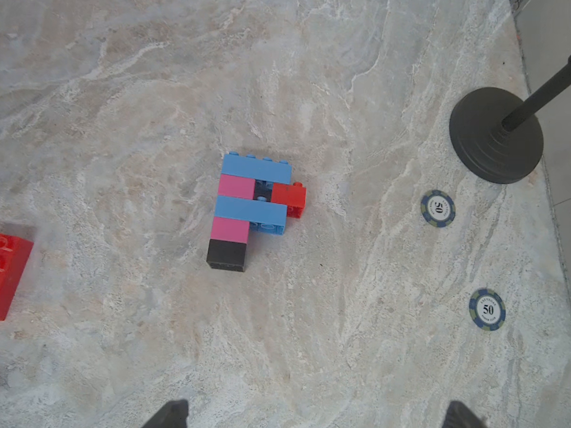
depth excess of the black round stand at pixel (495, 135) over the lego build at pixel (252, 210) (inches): 2.4
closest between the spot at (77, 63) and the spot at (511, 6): spot at (77, 63)
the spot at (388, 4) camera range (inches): 16.8
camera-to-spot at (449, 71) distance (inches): 15.9
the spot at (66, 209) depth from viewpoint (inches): 12.4
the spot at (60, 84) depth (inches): 13.9
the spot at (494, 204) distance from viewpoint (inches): 13.9
